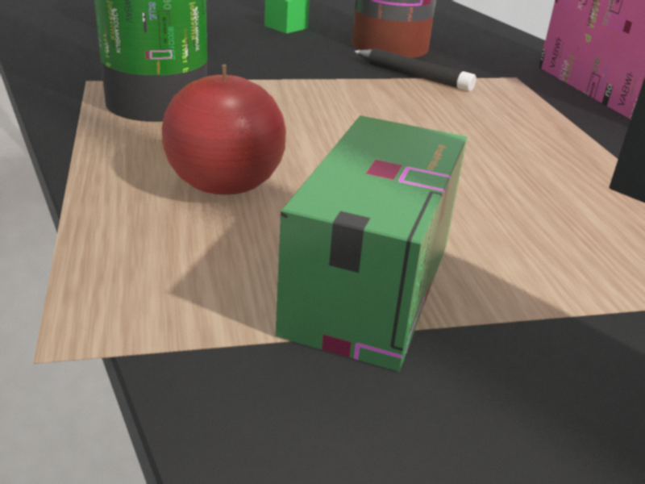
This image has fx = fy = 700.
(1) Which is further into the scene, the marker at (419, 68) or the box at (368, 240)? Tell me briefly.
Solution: The marker is deeper.
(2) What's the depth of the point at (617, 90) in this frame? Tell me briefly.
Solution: Depth: 672 mm.
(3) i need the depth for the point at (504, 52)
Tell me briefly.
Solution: It's roughly 815 mm from the lens.
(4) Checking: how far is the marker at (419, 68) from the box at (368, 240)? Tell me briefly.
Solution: Roughly 437 mm in a straight line.
